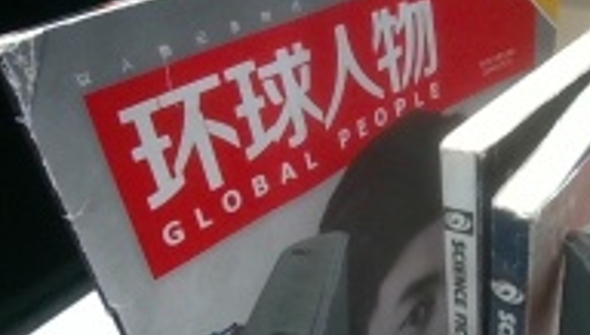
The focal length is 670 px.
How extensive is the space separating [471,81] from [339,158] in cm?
7.5

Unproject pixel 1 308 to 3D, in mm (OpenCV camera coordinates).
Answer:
(-544, 270, 1325)

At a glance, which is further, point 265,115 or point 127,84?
point 265,115

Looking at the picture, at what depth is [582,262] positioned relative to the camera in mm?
85

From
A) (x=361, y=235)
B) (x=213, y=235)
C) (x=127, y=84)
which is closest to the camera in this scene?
(x=127, y=84)

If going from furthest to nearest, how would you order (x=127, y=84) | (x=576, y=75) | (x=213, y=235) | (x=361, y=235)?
(x=361, y=235) → (x=213, y=235) → (x=127, y=84) → (x=576, y=75)

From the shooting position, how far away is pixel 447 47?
24.3 cm

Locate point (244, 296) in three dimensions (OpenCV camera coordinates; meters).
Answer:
(-0.014, 0.037, 0.194)

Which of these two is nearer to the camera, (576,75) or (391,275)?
(576,75)

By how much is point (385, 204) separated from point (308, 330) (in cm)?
16.2

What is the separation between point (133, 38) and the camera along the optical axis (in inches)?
6.42

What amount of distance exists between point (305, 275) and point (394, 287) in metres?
0.161

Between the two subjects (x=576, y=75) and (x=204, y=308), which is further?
(x=204, y=308)

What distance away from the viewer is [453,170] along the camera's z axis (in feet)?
0.296

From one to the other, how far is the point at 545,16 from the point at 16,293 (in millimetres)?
1281

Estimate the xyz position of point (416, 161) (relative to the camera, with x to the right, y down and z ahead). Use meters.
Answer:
(0.045, -0.002, 0.242)

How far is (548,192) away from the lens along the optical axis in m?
0.088

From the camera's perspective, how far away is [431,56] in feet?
0.785

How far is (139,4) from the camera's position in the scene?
16.3 centimetres

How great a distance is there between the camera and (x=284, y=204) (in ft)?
0.657

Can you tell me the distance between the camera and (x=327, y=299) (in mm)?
83

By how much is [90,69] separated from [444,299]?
17.1 centimetres
